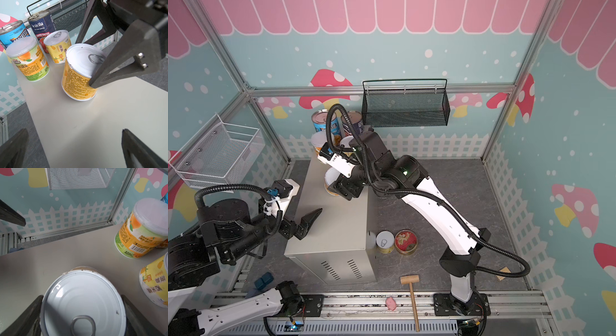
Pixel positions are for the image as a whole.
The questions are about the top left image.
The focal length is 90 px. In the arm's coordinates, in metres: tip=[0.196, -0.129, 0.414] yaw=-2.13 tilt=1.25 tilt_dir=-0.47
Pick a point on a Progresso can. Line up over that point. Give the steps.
Progresso can: pixel (10, 35)
Spot straight below the gripper: (83, 148)
Gap right in the picture ≈ -0.154 m
Gap up in the picture ≈ 0.222 m
Picture right, in the arm's axes = (cos(yaw), sin(yaw)) = (cos(-2.13), sin(-2.13)) = (-0.531, -0.848)
Picture up, in the arm's axes = (-sin(yaw), cos(yaw)) = (0.848, -0.531)
Move = gap right × picture right + gap up × picture up = -0.154 × (-0.531, -0.848) + 0.222 × (0.848, -0.531) = (0.270, 0.013) m
New position = tip + move = (0.196, -0.129) + (0.270, 0.013) = (0.466, -0.116) m
Distance to move = √(0.270² + 0.013²) = 0.270 m
Lined up already (within 0.02 m)? 0.270 ≥ 0.02, so no
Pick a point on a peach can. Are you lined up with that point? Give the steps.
Peach can: pixel (28, 59)
Spot straight below the gripper: (83, 148)
Gap right in the picture ≈ -0.107 m
Gap up in the picture ≈ 0.158 m
Picture right, in the arm's axes = (cos(yaw), sin(yaw)) = (cos(-2.13), sin(-2.13)) = (-0.531, -0.848)
Picture up, in the arm's axes = (-sin(yaw), cos(yaw)) = (0.848, -0.531)
Move = gap right × picture right + gap up × picture up = -0.107 × (-0.531, -0.848) + 0.158 × (0.848, -0.531) = (0.191, 0.007) m
New position = tip + move = (0.196, -0.129) + (0.191, 0.007) = (0.387, -0.122) m
Distance to move = √(0.191² + 0.007²) = 0.191 m
Lined up (within 0.02 m)? 0.191 ≥ 0.02, so no
